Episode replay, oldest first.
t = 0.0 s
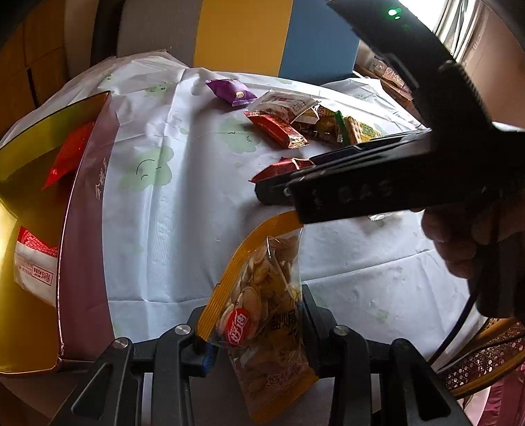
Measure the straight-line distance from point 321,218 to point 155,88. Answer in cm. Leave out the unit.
34.9
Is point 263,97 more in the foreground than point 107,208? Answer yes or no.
No
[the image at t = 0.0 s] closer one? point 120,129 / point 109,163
point 109,163
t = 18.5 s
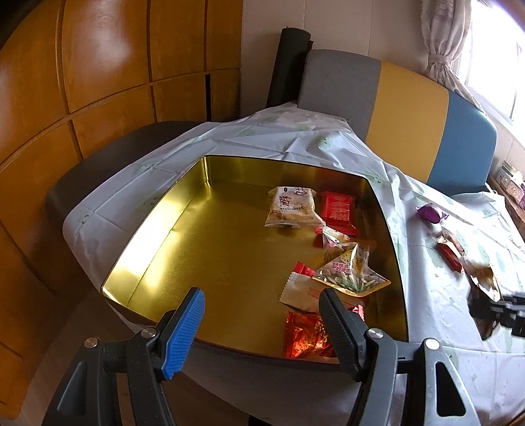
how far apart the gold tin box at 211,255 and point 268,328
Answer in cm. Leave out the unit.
11.2
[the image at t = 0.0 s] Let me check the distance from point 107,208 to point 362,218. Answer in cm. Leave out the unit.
22.3
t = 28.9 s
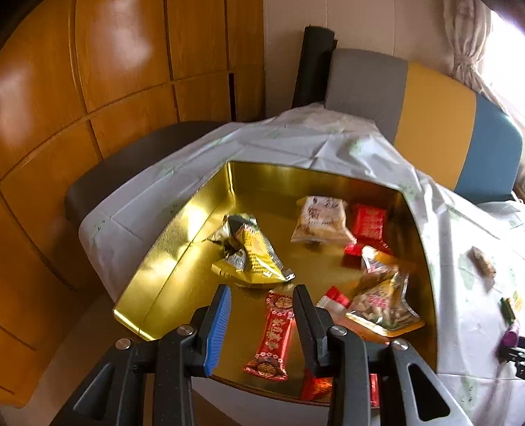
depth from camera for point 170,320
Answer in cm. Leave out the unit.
18.3
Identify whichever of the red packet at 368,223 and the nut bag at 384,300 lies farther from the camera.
red packet
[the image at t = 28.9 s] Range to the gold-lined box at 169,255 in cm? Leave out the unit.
22.2
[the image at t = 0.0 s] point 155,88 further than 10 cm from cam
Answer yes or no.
Yes
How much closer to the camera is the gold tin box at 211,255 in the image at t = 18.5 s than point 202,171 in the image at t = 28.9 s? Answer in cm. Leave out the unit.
16.0
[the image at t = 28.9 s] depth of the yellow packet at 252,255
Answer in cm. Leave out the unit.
20.3
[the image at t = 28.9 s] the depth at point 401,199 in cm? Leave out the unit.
25.8
